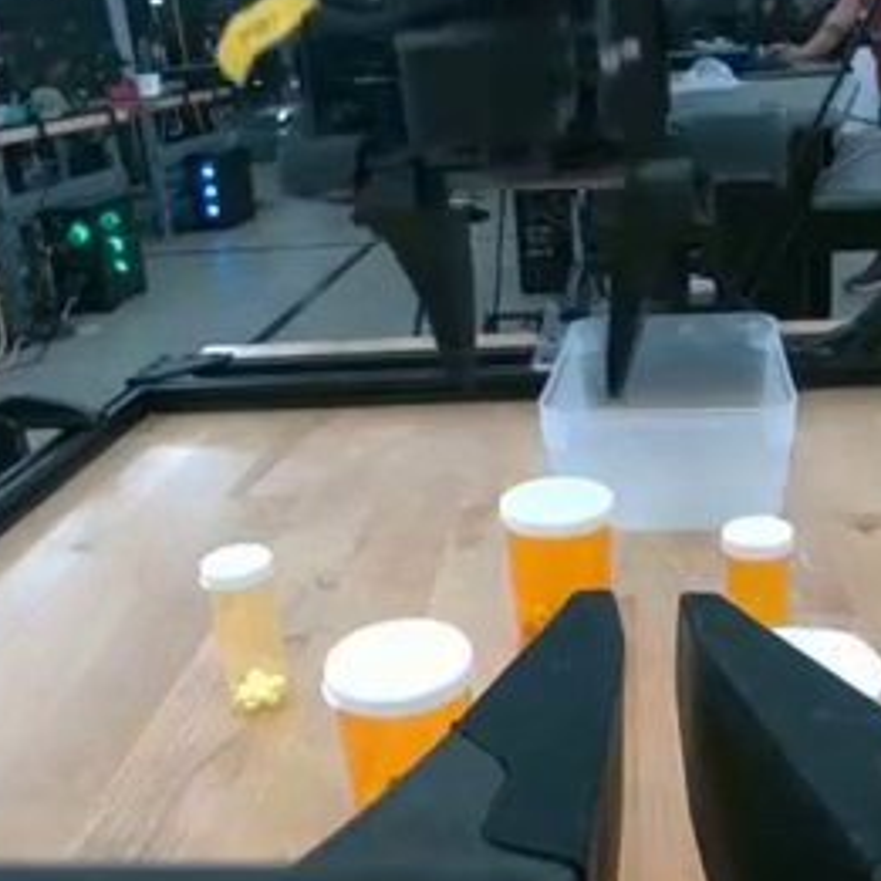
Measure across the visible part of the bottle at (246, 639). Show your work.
Real span ~ 6.4 cm
Edges: (233, 548), (257, 708)
Span in the image = sqrt((257 - 233)**2 + (708 - 548)**2) = 162 px
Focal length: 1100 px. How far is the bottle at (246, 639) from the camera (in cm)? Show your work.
Distance = focal length * real span / span in the image = 1100 * 6.4 / 162 = 43.5 cm
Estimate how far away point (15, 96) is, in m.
4.040
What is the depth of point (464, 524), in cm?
57.4
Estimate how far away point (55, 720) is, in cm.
42.3
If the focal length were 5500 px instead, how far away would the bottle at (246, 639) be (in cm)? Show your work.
Distance = focal length * real span / span in the image = 5500 * 6.4 / 162 = 217.3 cm
